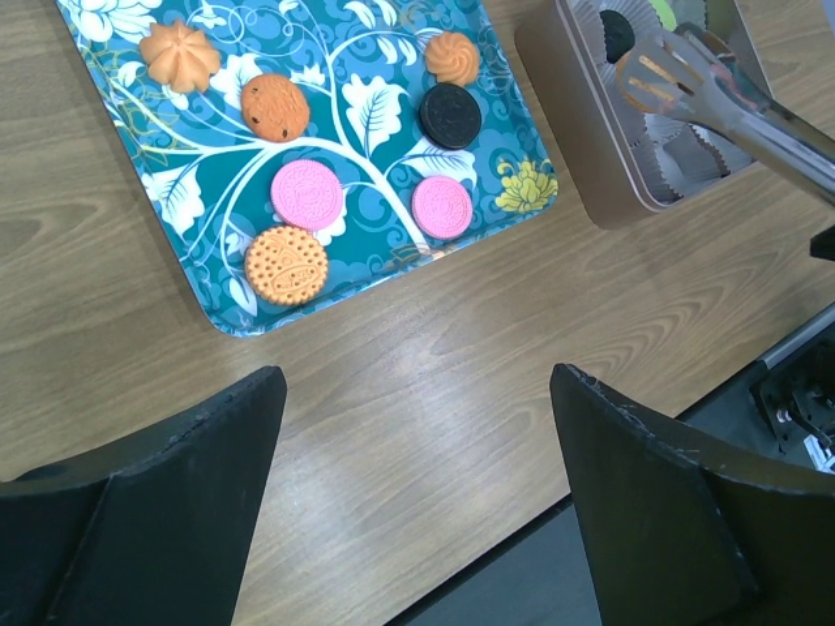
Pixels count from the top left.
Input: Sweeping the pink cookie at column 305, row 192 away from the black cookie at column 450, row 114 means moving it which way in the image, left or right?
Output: left
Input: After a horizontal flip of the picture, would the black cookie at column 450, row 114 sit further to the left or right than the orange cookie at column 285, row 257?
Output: left
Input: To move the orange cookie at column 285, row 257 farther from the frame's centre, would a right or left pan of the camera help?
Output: right
